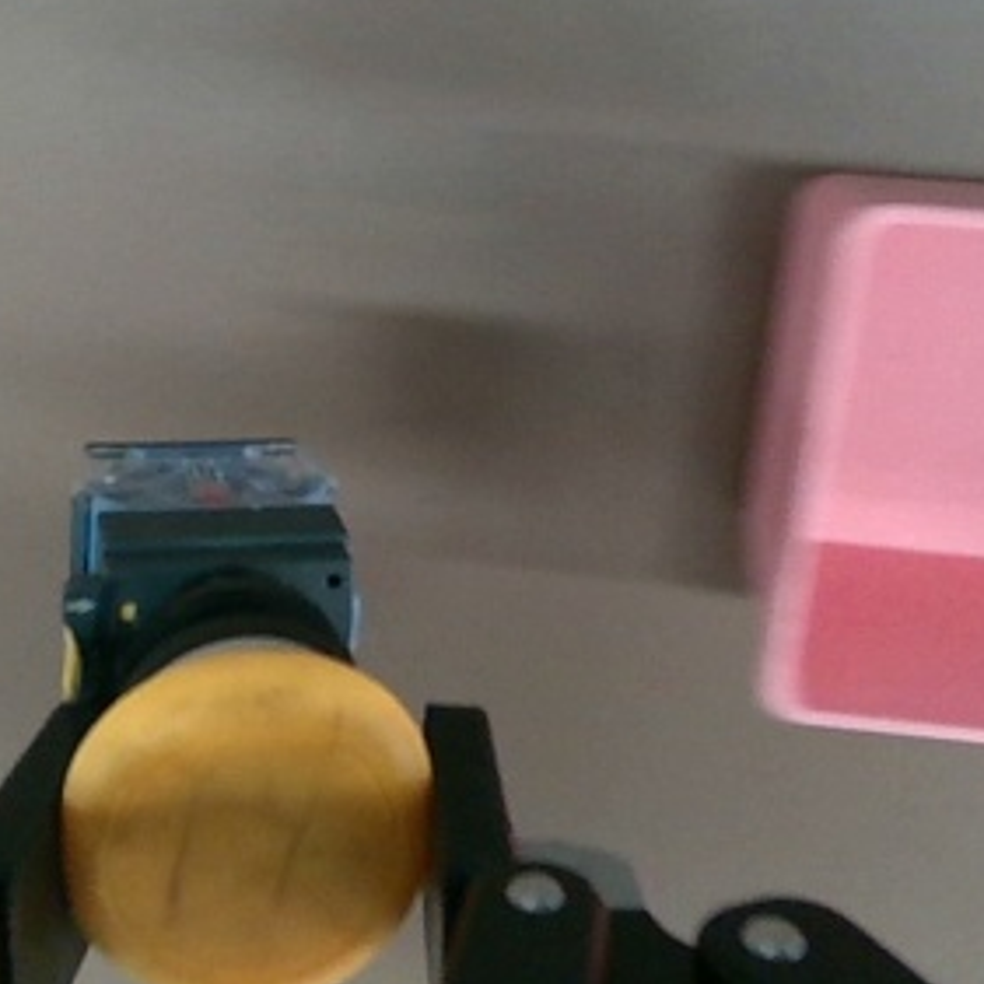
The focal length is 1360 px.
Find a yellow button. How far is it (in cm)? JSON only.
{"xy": [250, 796], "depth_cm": 13.3}
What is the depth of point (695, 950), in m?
0.112
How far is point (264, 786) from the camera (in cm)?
13.3
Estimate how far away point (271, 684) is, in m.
0.134
